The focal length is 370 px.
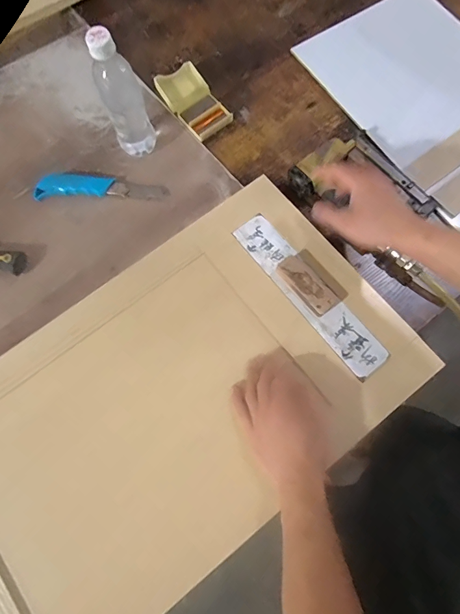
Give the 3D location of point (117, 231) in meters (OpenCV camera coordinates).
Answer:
(-0.181, -0.121, 0.606)

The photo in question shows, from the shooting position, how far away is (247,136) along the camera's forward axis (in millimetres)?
645

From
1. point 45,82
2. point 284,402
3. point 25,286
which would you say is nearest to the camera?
point 284,402

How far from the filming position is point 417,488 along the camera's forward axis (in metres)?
0.373

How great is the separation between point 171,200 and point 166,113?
0.171 meters

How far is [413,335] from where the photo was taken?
522mm

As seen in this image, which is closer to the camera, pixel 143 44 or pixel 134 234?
pixel 134 234

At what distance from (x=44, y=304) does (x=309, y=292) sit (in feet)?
1.315

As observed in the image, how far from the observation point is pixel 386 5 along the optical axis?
71.9 centimetres

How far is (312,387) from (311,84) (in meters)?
0.535

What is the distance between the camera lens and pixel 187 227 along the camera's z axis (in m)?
0.591

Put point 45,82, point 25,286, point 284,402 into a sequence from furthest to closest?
point 45,82 → point 25,286 → point 284,402

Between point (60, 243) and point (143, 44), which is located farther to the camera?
point (143, 44)

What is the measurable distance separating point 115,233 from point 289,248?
0.914 feet

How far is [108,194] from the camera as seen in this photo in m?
0.607

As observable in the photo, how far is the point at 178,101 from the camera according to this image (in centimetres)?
66.4

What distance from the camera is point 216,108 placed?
0.649 m

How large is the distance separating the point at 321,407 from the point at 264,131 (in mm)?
468

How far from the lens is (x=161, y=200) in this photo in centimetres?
60.9

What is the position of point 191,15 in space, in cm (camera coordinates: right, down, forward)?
(-7.3, -56.0, 72.2)

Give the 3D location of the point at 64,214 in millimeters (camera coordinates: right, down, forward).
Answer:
(-266, -149, 602)

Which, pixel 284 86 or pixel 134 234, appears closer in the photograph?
pixel 134 234

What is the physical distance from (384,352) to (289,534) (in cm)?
26.5
